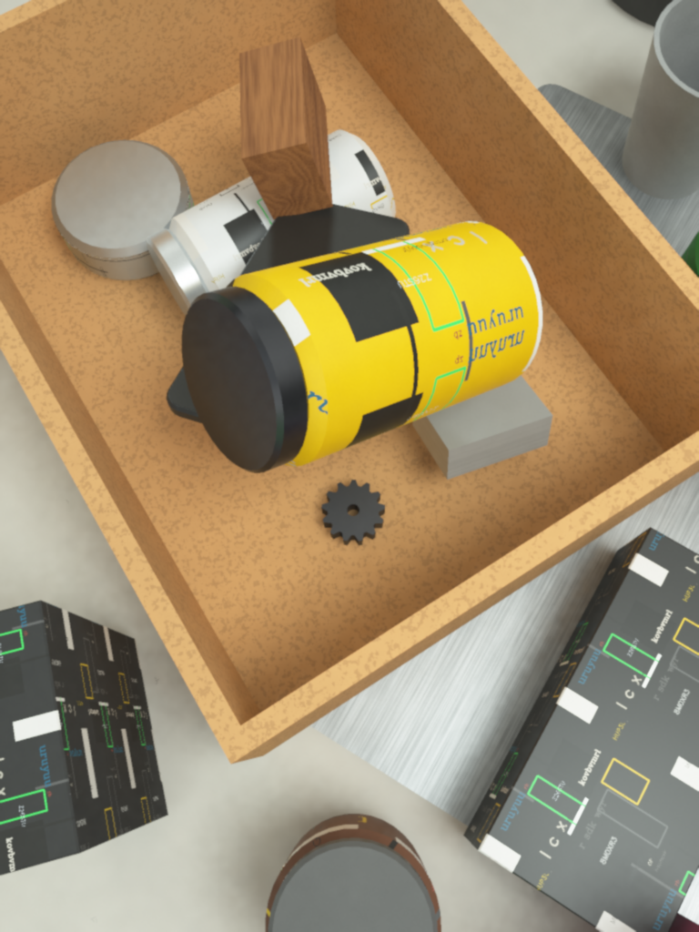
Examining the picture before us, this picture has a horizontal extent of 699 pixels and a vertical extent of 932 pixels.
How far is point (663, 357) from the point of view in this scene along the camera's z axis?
451 mm

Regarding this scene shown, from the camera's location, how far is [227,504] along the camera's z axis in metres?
0.50

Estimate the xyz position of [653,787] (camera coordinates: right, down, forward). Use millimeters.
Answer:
(141, 150, 396)

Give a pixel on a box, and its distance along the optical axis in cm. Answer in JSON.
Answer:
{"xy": [71, 737], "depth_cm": 33.2}

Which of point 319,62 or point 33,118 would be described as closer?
point 33,118

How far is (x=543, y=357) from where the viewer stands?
525 millimetres

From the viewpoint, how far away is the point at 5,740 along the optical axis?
1.055ft

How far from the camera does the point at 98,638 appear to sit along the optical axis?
1.332 feet

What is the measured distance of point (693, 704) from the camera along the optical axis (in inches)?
16.02

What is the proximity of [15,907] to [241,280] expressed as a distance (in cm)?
34.5

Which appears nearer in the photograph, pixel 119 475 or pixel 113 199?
pixel 119 475

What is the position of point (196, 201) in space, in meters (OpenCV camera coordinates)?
(-0.101, -0.174, 0.561)

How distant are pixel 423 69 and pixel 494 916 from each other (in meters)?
0.48

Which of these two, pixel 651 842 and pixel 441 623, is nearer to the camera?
pixel 441 623

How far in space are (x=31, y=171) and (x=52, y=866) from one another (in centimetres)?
41.8

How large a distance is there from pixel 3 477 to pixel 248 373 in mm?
258

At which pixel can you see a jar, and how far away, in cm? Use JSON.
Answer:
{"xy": [358, 342], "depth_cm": 32.6}

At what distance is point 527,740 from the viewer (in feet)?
1.40

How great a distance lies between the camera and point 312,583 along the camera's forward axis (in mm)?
485
